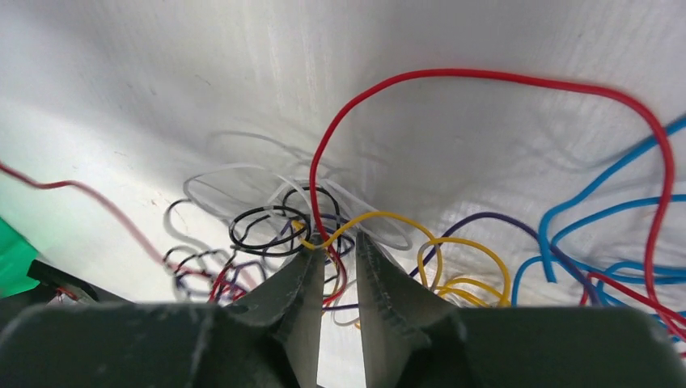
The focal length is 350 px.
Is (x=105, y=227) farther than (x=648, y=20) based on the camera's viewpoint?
Yes

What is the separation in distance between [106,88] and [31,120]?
0.284 feet

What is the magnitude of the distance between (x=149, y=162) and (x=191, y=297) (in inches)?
6.73

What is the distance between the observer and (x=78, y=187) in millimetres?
236

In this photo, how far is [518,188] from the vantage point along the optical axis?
4.18 inches

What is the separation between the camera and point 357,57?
9.7 cm

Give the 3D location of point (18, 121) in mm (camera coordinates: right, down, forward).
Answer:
(-187, -41, 203)

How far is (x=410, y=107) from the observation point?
0.102 meters

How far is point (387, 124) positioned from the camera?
10.9cm

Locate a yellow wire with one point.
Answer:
[380, 213]

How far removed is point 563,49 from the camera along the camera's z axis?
0.254 feet

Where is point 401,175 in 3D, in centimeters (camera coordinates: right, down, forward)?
(2.2, -0.6, 12.0)

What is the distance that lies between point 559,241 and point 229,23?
124mm

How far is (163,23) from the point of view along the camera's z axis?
11.5 centimetres

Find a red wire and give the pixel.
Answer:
(344,276)

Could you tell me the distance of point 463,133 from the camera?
0.101 m

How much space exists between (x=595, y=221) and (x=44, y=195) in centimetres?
35.6

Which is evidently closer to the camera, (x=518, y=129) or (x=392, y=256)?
(x=518, y=129)
